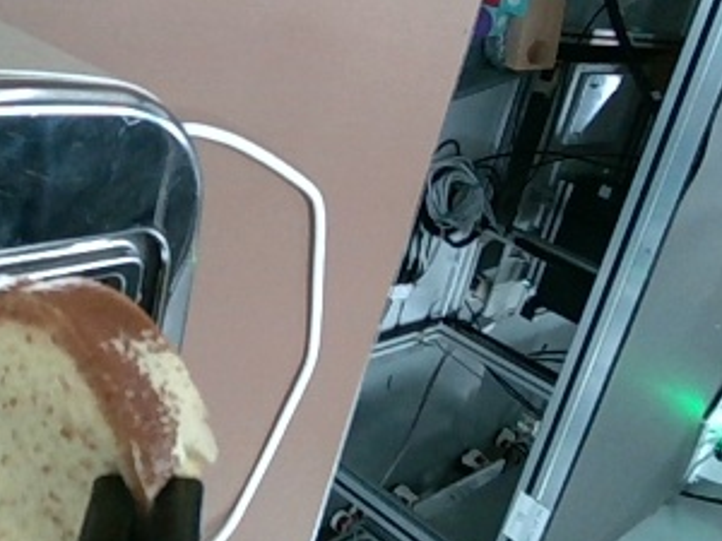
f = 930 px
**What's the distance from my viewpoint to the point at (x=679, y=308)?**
I'd say 141.4 centimeters.

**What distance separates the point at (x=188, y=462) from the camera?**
The camera is 15.1 centimeters from the point at (x=188, y=462).

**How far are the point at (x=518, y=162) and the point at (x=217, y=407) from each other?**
Just about 166.2 centimeters.

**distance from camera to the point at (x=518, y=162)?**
It's about 220.7 centimeters away.

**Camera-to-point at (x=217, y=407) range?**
It's about 64.6 centimeters away.

